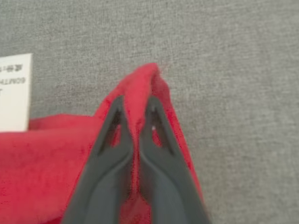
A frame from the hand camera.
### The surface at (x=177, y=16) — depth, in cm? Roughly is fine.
18 cm

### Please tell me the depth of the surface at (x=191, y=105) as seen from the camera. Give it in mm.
159 mm

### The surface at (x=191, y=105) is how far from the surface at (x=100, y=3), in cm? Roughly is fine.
9 cm

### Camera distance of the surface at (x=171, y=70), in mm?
167 mm

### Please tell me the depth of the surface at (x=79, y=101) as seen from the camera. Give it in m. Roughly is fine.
0.17 m

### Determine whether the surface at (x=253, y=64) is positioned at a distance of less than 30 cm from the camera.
yep

